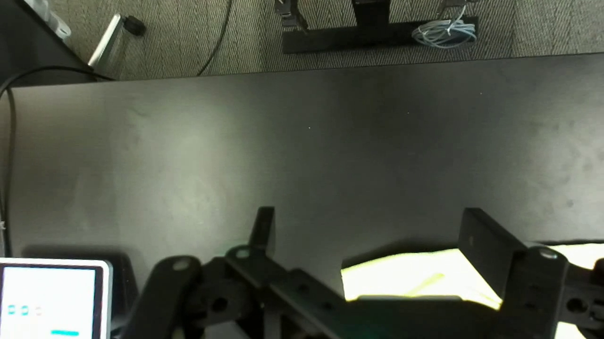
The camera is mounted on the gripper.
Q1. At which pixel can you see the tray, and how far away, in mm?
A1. I can't see the tray here.

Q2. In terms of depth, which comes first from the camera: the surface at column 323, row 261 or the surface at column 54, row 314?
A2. It looks like the surface at column 323, row 261 is nearer.

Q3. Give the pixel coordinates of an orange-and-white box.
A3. The camera can't see the orange-and-white box from here.

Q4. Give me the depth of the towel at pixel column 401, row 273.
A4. I'd say 517 mm.

